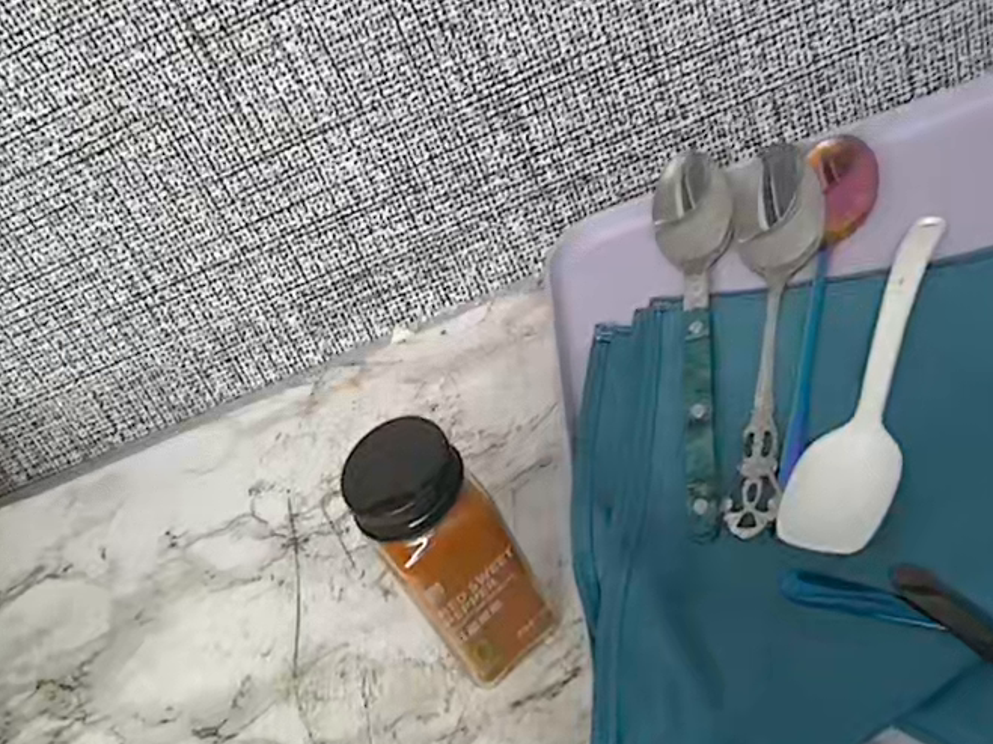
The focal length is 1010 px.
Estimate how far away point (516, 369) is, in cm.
53.3
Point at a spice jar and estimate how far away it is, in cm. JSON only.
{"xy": [433, 523], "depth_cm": 35.6}
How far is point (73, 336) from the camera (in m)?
0.624
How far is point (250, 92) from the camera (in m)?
0.543
